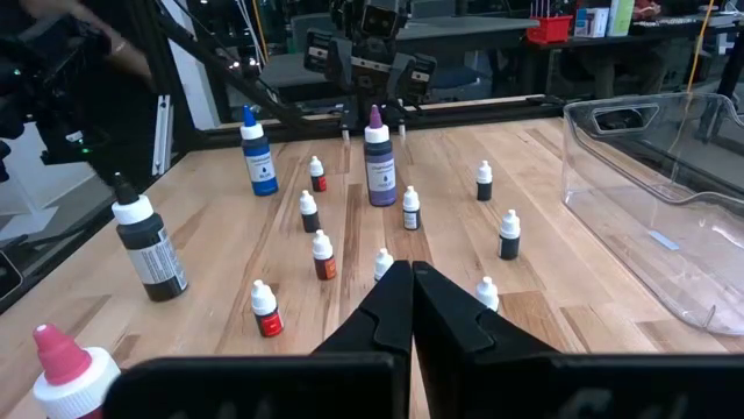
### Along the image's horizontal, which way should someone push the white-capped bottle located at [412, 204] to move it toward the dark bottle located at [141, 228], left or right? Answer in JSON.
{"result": "left"}

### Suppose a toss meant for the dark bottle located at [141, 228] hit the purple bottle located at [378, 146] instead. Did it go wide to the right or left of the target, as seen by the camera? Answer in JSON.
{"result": "right"}

